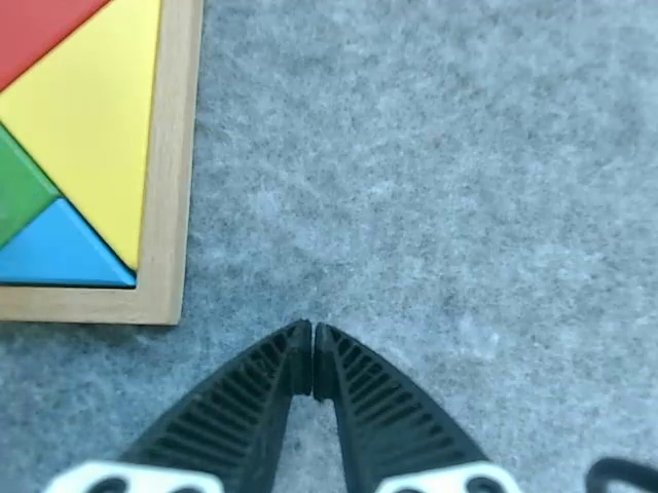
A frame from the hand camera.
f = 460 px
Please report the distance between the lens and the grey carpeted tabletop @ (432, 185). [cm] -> 14.3 cm
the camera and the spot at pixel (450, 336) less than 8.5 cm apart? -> No
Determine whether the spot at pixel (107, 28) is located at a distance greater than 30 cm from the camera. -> No
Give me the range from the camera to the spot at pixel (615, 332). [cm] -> 13.6 cm
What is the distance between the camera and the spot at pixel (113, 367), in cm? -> 13.6 cm
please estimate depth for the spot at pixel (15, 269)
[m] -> 0.130 m
